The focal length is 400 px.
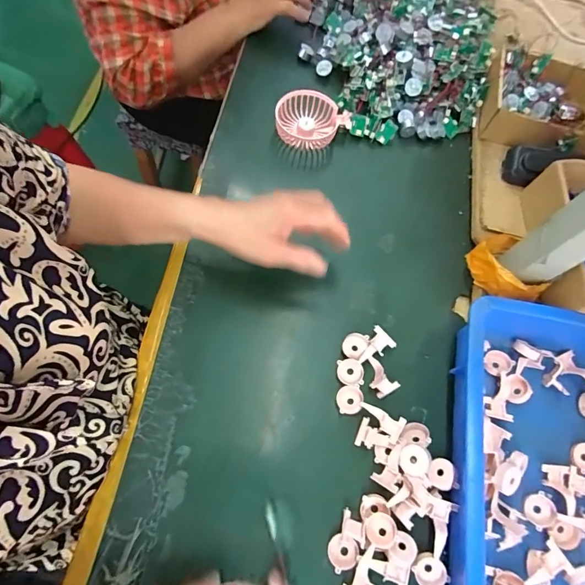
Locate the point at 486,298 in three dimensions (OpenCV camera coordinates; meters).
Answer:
(0.205, 0.006, 0.424)

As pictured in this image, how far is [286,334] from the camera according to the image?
472mm

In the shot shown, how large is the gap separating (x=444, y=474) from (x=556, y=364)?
0.614ft

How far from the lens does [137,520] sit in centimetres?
38.7

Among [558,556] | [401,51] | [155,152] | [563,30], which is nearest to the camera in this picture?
[558,556]

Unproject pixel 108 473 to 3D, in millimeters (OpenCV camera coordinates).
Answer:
(-181, 178, 396)

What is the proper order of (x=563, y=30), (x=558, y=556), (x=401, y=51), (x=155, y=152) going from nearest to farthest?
(x=558, y=556), (x=401, y=51), (x=563, y=30), (x=155, y=152)

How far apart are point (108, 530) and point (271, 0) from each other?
71.8 centimetres

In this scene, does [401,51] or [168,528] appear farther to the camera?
[401,51]

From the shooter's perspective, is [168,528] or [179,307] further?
[179,307]

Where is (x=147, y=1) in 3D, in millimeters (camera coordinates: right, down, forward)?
(-224, -450, 623)

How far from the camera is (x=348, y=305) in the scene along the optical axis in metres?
0.491

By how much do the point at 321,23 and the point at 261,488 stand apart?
0.684 metres

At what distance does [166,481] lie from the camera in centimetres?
40.2

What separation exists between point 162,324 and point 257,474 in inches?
7.67

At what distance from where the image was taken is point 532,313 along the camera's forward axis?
42.2 cm

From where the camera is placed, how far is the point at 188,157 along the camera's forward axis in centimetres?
104.0

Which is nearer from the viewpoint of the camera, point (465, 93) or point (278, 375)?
point (278, 375)

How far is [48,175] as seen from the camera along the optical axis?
369 millimetres

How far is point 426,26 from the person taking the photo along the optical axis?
58.6cm

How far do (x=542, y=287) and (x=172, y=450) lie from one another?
443 millimetres

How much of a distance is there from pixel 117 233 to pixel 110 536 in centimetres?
30.1

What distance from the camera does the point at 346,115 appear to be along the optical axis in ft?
1.901
